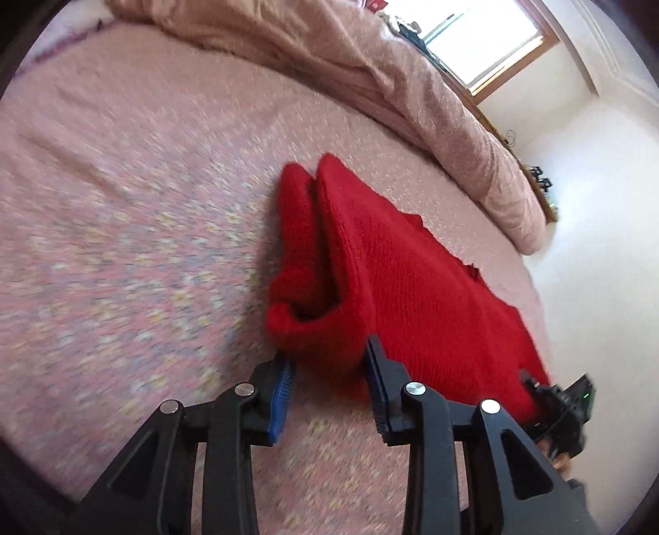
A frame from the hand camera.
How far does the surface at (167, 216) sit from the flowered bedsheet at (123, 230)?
33 mm

